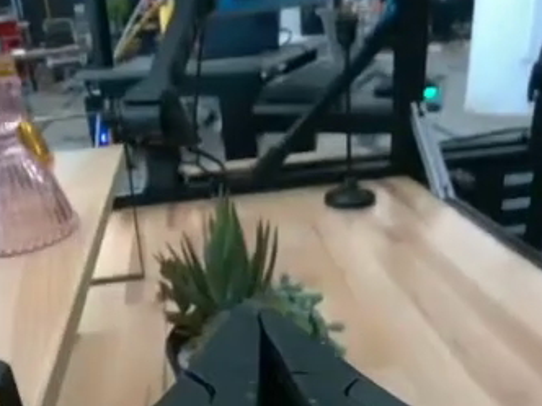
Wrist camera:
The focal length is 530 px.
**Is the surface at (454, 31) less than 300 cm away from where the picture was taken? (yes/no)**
no

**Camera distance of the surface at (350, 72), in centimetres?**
The surface at (350, 72) has a depth from the camera of 77.3 cm.

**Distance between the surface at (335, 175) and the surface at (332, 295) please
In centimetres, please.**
The distance from the surface at (335, 175) to the surface at (332, 295) is 31.9 cm.

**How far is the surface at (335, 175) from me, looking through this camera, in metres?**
The surface at (335, 175) has a depth from the camera of 0.805 m.

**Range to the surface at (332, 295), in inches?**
From the lens, the surface at (332, 295) is about 20.3 in away.

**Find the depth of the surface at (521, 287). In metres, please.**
The surface at (521, 287) appears at a camera distance of 0.514 m.

